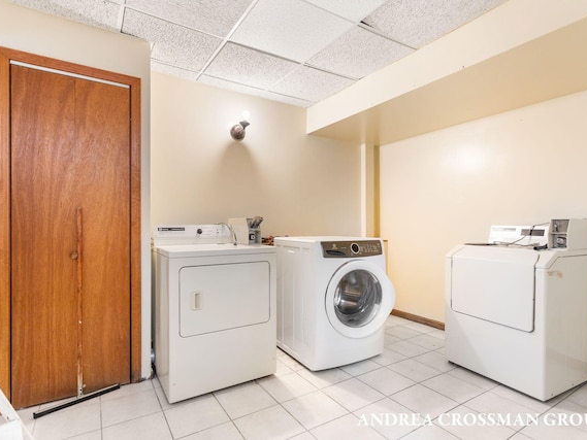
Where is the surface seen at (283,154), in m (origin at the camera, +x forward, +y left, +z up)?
(3.53, 0.11, 0.73)

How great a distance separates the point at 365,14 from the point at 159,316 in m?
2.40

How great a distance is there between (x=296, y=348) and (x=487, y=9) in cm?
269

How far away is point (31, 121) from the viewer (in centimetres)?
199

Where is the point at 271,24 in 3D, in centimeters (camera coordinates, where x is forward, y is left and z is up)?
(213, 14, 130)

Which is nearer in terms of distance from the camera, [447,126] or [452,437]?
[452,437]

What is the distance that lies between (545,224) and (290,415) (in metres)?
2.34

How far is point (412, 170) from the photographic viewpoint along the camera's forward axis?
12.2ft

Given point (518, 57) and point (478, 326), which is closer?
point (518, 57)

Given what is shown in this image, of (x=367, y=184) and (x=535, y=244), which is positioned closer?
(x=535, y=244)

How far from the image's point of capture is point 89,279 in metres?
2.13

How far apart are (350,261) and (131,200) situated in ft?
5.39

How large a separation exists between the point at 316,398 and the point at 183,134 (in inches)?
94.6

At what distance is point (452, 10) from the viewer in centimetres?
193

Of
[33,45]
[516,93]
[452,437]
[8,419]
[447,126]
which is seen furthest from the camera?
[447,126]

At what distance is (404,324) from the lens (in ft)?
11.9

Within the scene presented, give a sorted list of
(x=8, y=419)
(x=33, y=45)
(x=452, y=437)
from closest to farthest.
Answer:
1. (x=8, y=419)
2. (x=452, y=437)
3. (x=33, y=45)

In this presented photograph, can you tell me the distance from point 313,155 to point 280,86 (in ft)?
3.10

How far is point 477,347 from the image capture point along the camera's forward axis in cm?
232

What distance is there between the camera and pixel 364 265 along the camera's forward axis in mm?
2502

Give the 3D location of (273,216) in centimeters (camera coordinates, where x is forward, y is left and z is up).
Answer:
(345, 21, 3)

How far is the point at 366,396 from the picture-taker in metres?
2.09

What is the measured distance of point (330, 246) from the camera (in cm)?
239
